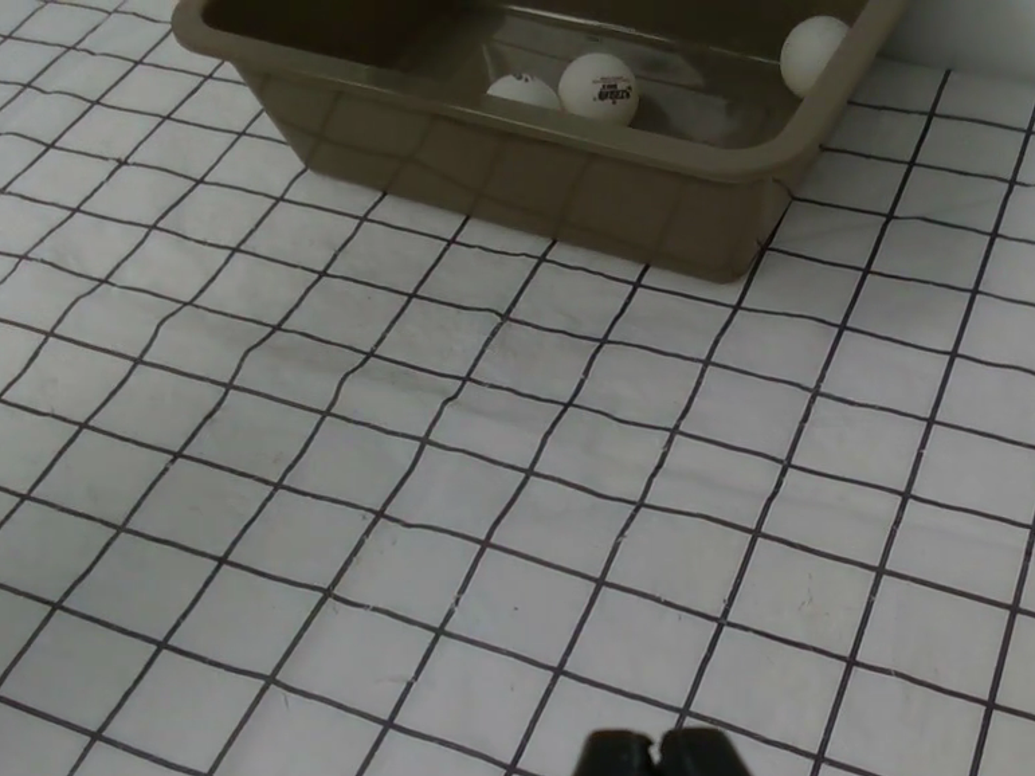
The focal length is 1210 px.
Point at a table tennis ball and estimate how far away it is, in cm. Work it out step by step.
Position in the image: (598, 82)
Endpoints: (561, 77), (638, 95)
Apparent size = √((638 − 561)² + (95 − 77)²) = 79 px
True size ≈ 3.9 cm
Distance = focal length × true size / apparent size = 1210 × 3.9 / 79 = 59.7 cm
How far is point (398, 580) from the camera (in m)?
0.47
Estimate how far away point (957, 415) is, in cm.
49.7
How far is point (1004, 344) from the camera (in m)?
0.52
